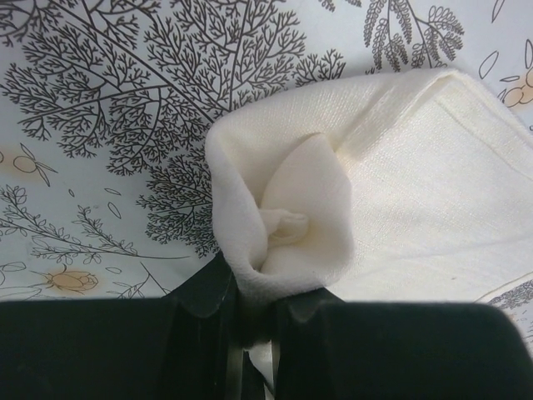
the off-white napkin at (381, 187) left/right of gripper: right
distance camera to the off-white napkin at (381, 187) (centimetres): 14
